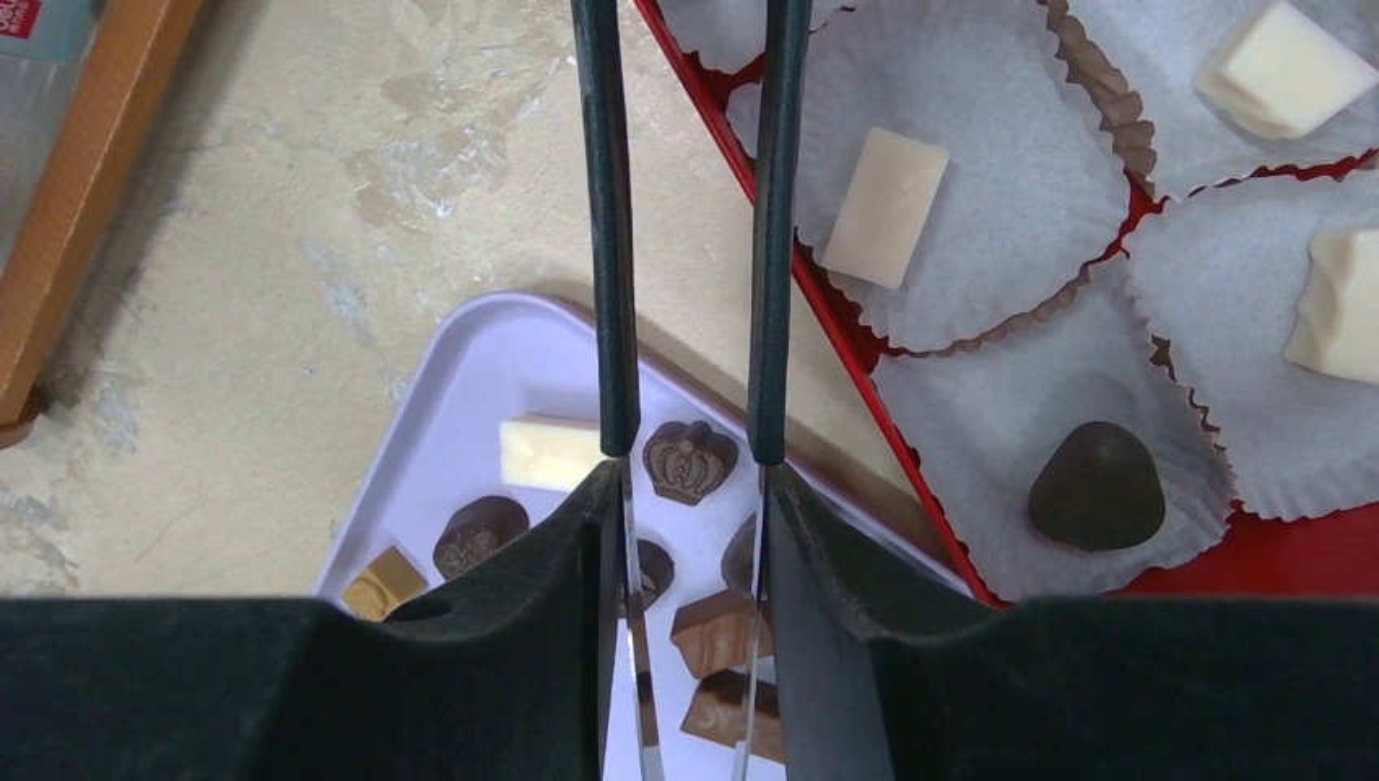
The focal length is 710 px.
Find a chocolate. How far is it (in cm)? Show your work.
Location: (1093, 492)
Edge pixels: (1051, 459), (1156, 531)
Apparent span = sqrt((1156 - 1051)^2 + (531 - 459)^2) = 127 px
Actual span: about 3.1 cm
Distance from the camera = focal length * actual span / apparent span = 710 * 3.1 / 127 = 17.3 cm
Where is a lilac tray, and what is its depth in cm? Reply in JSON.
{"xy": [509, 358], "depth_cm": 22.9}
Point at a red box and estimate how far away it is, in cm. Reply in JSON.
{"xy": [1305, 557], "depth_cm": 16.3}
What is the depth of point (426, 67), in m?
0.214
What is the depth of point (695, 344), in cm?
21.7
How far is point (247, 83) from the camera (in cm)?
22.8
